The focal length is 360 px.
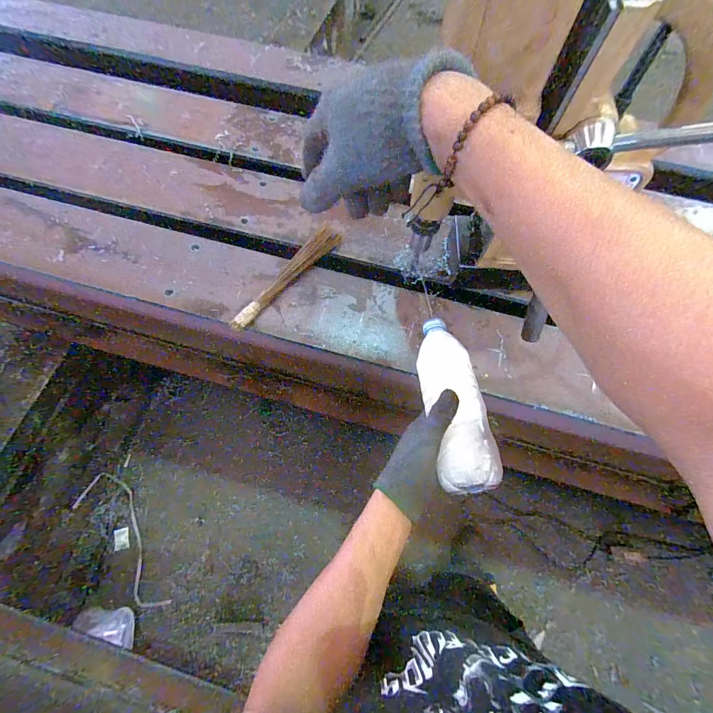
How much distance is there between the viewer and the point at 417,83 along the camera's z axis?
0.194 m

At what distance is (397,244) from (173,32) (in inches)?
32.41

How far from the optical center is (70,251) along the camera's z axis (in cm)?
60.9

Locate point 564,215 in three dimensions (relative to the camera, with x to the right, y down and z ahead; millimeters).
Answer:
(105, -71, 180)

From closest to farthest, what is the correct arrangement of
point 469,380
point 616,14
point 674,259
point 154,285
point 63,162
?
point 674,259 < point 616,14 < point 469,380 < point 154,285 < point 63,162

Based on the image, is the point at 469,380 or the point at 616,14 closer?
the point at 616,14

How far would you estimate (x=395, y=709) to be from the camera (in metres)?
0.292

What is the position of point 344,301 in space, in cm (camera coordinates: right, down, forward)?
(-2.1, -9.4, 60.6)

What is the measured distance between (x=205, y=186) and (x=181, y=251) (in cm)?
16.3

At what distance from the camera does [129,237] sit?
0.634 metres

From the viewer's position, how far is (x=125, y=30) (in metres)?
0.874

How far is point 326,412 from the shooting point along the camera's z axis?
0.609 metres

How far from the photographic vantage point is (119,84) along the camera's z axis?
0.806 meters

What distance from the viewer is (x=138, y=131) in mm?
743

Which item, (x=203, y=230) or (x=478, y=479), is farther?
(x=203, y=230)

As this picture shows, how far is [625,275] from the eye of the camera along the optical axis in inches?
6.64

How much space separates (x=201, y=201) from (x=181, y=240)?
100 millimetres

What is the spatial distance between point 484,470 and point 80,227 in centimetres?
76.6

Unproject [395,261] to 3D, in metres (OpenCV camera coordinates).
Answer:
(0.070, -0.170, 0.639)

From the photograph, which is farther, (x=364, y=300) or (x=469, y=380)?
(x=364, y=300)

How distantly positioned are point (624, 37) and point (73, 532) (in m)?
0.870

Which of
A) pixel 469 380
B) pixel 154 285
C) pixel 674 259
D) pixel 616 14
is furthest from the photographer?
pixel 154 285
